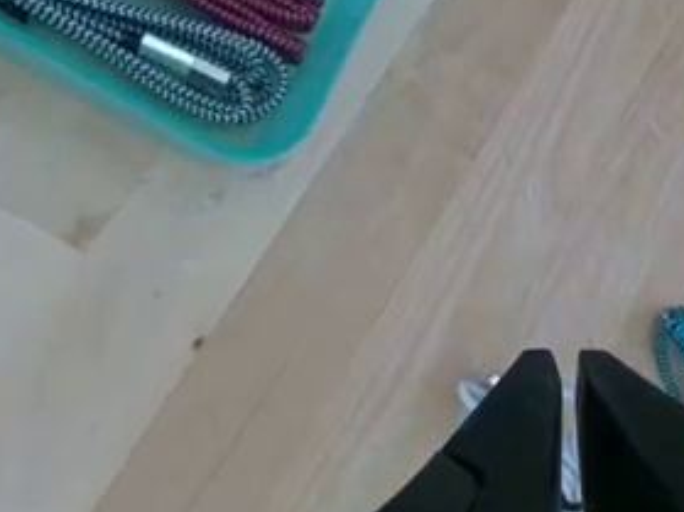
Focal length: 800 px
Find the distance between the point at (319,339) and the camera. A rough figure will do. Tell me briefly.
The depth is 29 cm.

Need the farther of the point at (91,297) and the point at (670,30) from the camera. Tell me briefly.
Probably the point at (670,30).

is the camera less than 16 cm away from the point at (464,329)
No

